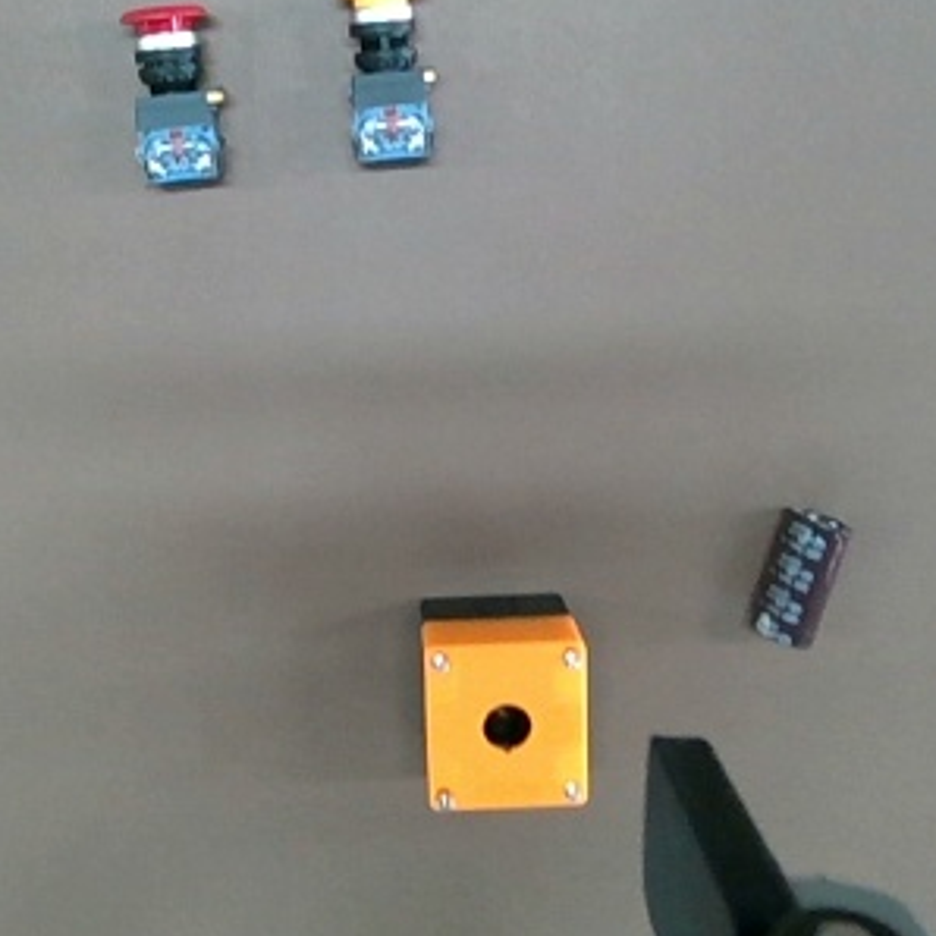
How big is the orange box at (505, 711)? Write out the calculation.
Real size: about 9.4 cm
Edge pixels: (502, 599), (509, 809)
Apparent size = sqrt((509 - 502)^2 + (809 - 599)^2) = 210 px
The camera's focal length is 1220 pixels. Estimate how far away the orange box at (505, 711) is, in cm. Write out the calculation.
Depth = focal length * real size / apparent size = 1220 * 9.4 / 210 = 54.6 cm
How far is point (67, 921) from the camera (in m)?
0.620
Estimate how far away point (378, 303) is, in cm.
57.6
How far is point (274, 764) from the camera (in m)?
0.609
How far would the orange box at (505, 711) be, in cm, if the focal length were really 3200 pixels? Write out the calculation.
Depth = focal length * real size / apparent size = 3200 * 9.4 / 210 = 143.2 cm
